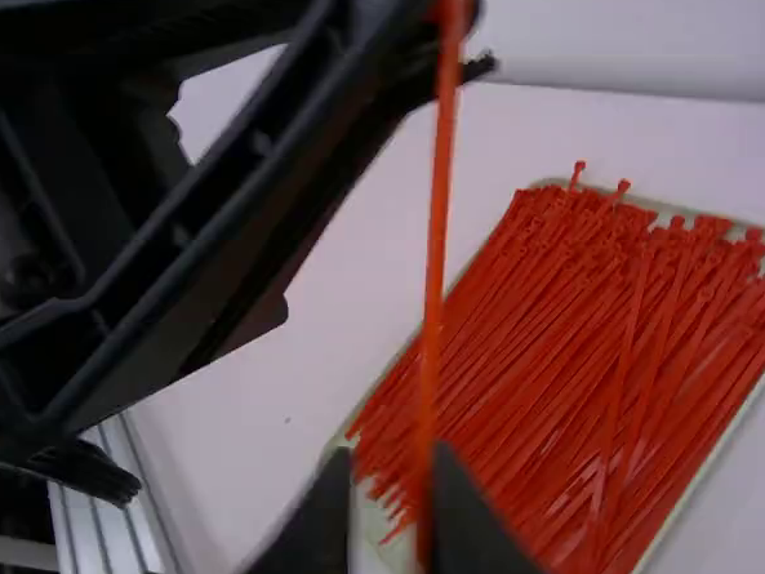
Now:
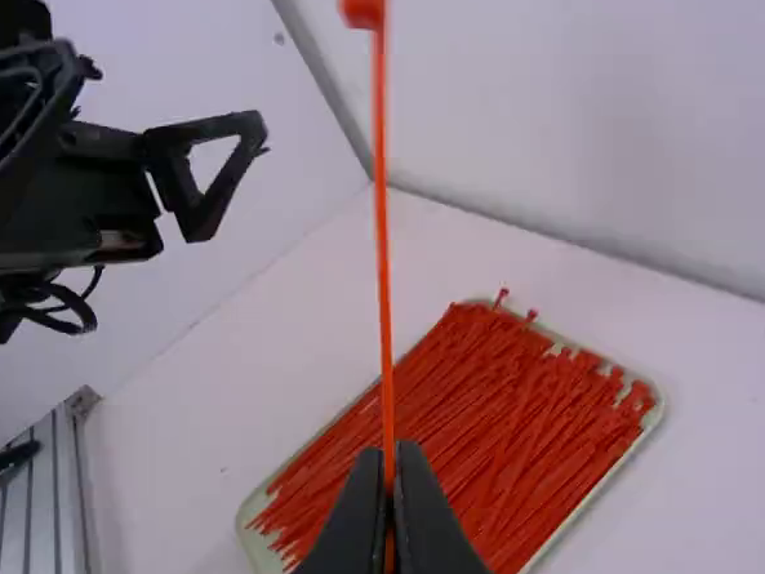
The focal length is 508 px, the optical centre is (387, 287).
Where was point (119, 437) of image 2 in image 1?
[165, 402]
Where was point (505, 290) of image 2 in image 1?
[581, 163]
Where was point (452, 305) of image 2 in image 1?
[517, 192]
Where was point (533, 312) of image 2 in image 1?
[624, 183]
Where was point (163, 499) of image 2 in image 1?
[230, 460]
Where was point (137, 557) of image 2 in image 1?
[218, 525]
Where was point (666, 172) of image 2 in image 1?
out of view
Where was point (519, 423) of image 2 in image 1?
[640, 315]
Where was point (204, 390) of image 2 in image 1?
hidden
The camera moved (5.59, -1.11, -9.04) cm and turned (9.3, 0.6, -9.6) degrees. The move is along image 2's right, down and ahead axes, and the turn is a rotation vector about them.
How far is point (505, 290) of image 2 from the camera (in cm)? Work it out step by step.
Same point in image 1: (581, 163)
Lens distortion: small
Without the rotation = (581, 163) rotated by (-9.3, -0.6, 9.6) degrees = (582, 280)
Disparity in x = 582 − 505 = 77 px
Pixels from centre = 582 − 387 = 195 px
Depth = (focal length × move right − pixels from centre × move ahead) ÷ disparity = (508 × 5.59 − 195 × (-9.04)) ÷ 77 = (2839.72 − (-1762.8)) ÷ 77 = 4602.52 ÷ 77 = 59.8 cm
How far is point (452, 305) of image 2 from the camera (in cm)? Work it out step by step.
Same point in image 1: (517, 192)
Lens distortion: small
Without the rotation = (517, 192) rotated by (-9.3, -0.6, 9.6) degrees = (517, 297)
Disparity in x = 517 − 452 = 65 px
Pixels from centre = 517 − 387 = 130 px
Depth = (focal length × move right − pixels from centre × move ahead) ÷ disparity = (508 × 5.59 − 130 × (-9.04)) ÷ 65 = (2839.72 − (-1175.2)) ÷ 65 = 4014.92 ÷ 65 = 61.8 cm
